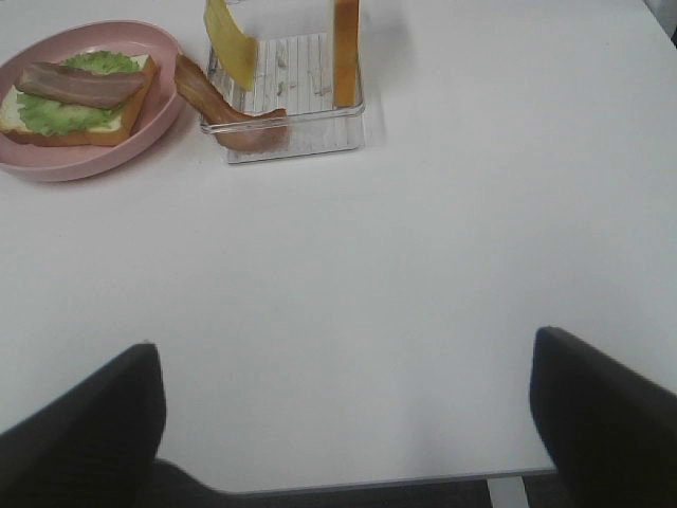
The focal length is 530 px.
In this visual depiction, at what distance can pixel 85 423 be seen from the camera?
8.5 cm

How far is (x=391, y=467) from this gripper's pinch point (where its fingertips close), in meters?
0.212

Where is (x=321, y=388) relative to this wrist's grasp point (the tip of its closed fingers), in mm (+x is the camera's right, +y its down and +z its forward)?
(-11, 65, 214)

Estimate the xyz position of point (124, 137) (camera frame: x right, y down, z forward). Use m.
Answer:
(-0.189, -0.087, 0.469)

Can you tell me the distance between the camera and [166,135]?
0.485 meters

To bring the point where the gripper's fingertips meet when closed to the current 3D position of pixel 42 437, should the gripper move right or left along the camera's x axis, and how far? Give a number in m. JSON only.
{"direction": "left", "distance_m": 0.044}

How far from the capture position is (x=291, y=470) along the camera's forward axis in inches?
12.19

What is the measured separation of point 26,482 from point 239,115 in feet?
1.225

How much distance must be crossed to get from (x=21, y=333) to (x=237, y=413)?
0.177 meters

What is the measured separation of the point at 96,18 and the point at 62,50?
0.083 m

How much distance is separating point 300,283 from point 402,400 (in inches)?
4.29

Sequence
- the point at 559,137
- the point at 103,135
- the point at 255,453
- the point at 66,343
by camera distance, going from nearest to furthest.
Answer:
the point at 255,453, the point at 66,343, the point at 559,137, the point at 103,135

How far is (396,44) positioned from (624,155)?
23.3 cm

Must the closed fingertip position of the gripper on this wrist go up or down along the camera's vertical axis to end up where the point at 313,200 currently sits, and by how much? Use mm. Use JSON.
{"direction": "up", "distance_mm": 59}

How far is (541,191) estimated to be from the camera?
1.311ft

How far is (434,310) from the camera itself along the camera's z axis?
1.164ft

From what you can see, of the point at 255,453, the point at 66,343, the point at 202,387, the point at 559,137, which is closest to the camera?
the point at 255,453

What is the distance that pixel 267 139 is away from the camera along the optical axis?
429 millimetres

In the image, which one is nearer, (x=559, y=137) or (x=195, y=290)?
(x=195, y=290)

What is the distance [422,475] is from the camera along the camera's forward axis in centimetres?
29.9

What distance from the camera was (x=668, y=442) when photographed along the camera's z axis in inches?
3.01

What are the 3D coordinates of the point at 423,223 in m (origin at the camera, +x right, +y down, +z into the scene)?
(0.064, -0.009, 0.395)

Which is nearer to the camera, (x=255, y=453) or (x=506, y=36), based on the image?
(x=255, y=453)

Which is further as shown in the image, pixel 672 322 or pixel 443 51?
pixel 443 51

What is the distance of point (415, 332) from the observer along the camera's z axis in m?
0.347

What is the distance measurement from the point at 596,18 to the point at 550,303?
310mm

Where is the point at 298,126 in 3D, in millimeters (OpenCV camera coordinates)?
(-31, -86, 417)
